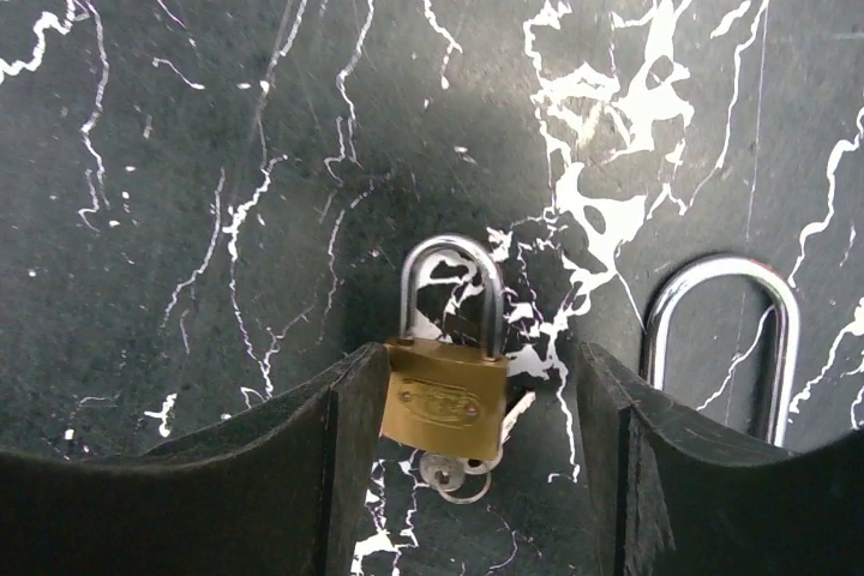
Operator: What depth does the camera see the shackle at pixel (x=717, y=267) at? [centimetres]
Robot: 15.2
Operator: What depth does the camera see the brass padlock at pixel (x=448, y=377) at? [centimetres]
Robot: 14.3
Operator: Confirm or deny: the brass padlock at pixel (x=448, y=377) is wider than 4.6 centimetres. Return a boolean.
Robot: false
